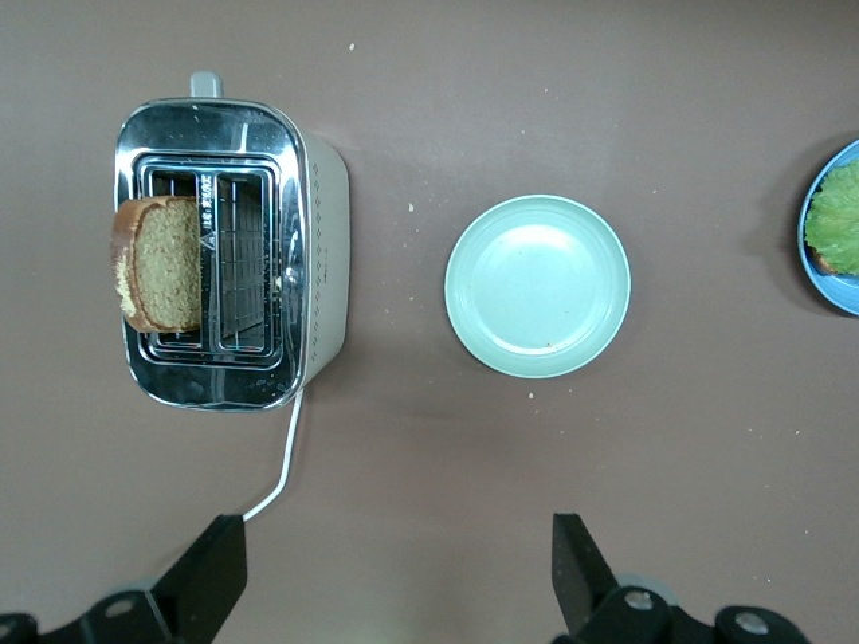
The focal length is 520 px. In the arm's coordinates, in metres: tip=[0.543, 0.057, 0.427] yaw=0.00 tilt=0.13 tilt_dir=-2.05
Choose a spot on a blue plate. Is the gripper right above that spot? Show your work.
Blue plate: pixel (538, 285)
Going straight down, the gripper lands at: (446, 309)
Offset right in the picture ~ 0.102 m
Offset up in the picture ~ 0.023 m
Picture right, in the arm's axes = (cos(yaw), sin(yaw)) = (cos(0.00), sin(0.00)) = (1.000, 0.000)
Picture up, in the arm's axes = (-sin(yaw), cos(yaw)) = (0.000, 1.000)
Move = offset right * picture right + offset up * picture up = 0.102 * (1.000, 0.000) + 0.023 * (0.000, 1.000) = (0.102, 0.023) m
Goal = tip + move = (0.543, 0.057) + (0.102, 0.023) = (0.645, 0.080) m
Distance to move = sqrt(0.102**2 + 0.023**2) = 0.105 m
Lined up (within 0.02 m)? 0.105 >= 0.02, so no
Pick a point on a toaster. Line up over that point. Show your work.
Toaster: pixel (266, 184)
Going straight down, the gripper lands at: (446, 309)
Offset right in the picture ~ -0.129 m
Offset up in the picture ~ 0.124 m
Picture right, in the arm's axes = (cos(yaw), sin(yaw)) = (cos(0.00), sin(0.00)) = (1.000, 0.000)
Picture up, in the arm's axes = (-sin(yaw), cos(yaw)) = (0.000, 1.000)
Move = offset right * picture right + offset up * picture up = -0.129 * (1.000, 0.000) + 0.124 * (0.000, 1.000) = (-0.129, 0.124) m
Goal = tip + move = (0.543, 0.057) + (-0.129, 0.124) = (0.414, 0.181) m
Distance to move = sqrt((-0.129)**2 + 0.124**2) = 0.179 m
Lined up before moving (within 0.02 m)? 0.179 >= 0.02, so no
